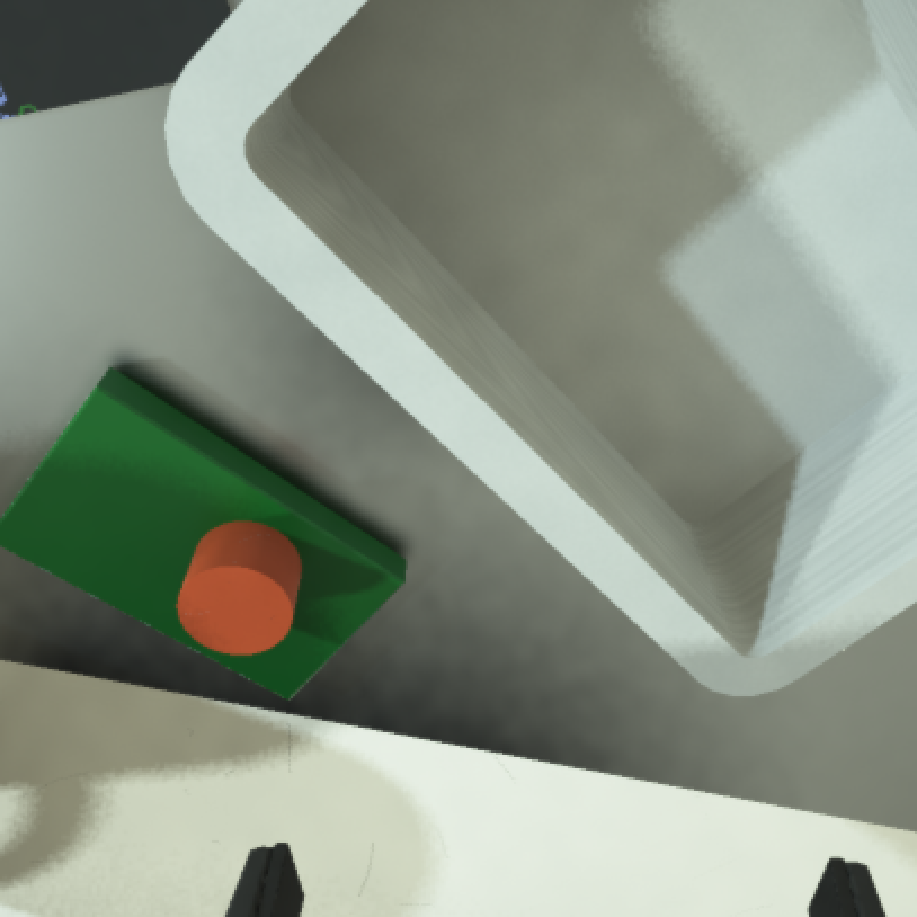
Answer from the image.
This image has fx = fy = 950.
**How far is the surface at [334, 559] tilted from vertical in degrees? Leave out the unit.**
90

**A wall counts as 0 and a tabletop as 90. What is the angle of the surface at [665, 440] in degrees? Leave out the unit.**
90

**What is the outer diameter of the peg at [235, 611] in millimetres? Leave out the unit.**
20

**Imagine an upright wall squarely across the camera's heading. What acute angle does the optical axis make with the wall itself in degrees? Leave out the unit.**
28

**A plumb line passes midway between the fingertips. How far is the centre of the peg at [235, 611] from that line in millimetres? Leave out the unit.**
51

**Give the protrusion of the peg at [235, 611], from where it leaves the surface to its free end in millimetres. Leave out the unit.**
14

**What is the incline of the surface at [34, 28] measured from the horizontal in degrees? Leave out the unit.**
0

